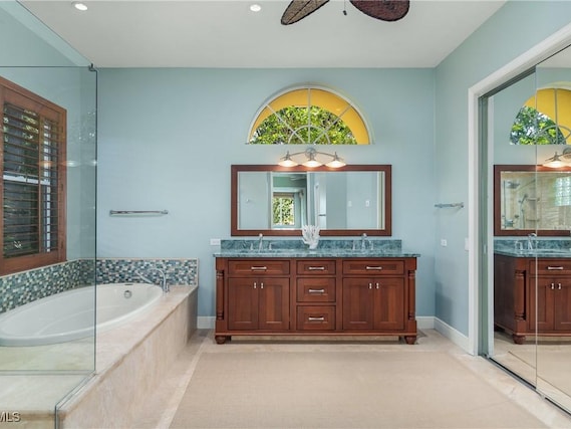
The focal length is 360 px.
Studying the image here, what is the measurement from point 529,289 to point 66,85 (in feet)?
11.1

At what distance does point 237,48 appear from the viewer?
11.7 feet

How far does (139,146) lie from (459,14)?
132 inches

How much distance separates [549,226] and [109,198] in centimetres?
409

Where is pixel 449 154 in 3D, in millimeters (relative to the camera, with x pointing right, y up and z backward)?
(1705, 629, -3811)

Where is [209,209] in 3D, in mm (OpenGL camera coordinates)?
(-869, 57, -4040)

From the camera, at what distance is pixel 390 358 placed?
3.22 metres

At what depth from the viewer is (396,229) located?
414 cm

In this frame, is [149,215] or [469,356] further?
[149,215]

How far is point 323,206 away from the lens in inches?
162

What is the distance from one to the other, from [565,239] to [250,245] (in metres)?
2.76

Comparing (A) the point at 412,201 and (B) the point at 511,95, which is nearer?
(B) the point at 511,95

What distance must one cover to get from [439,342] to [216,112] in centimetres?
340

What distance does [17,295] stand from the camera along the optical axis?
1499 millimetres

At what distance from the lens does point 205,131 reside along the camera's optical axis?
403 centimetres

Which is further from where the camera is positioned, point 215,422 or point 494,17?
point 494,17

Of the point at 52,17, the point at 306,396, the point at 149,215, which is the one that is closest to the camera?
the point at 306,396

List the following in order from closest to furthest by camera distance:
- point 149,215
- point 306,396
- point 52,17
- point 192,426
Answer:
point 192,426, point 306,396, point 52,17, point 149,215

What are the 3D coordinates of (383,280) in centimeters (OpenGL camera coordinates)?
(96, -65, -356)

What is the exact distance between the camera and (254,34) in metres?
3.28

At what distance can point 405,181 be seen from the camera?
414 cm

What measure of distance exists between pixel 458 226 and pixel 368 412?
82.9 inches

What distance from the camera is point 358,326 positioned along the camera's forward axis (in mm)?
3542
